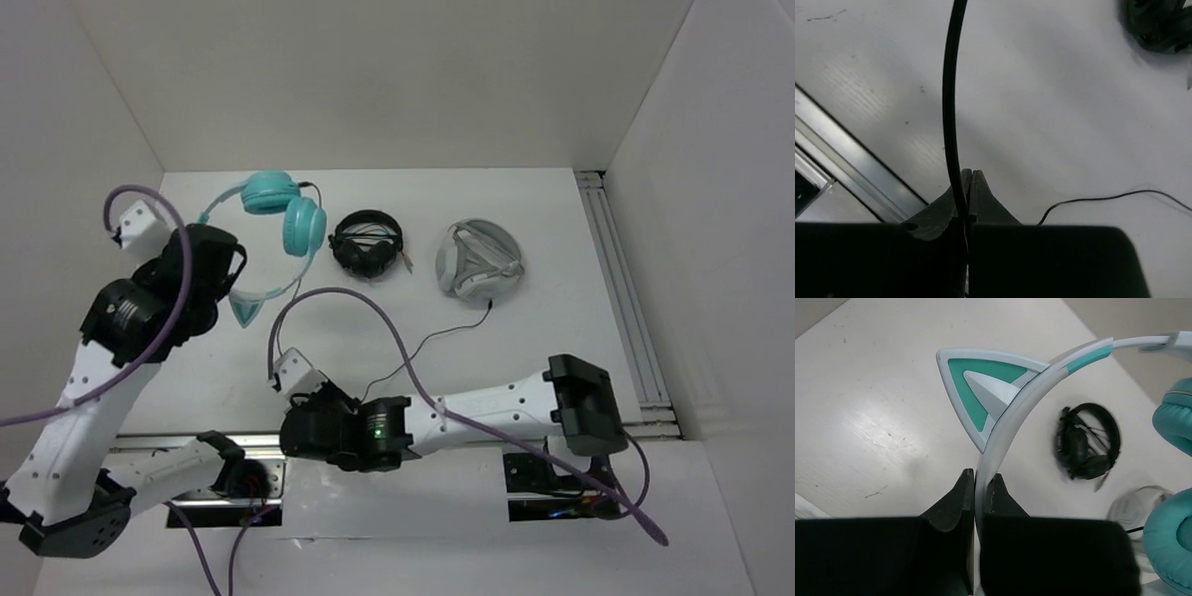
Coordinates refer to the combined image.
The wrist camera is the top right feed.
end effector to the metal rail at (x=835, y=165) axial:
7.2 centimetres
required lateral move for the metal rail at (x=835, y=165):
left
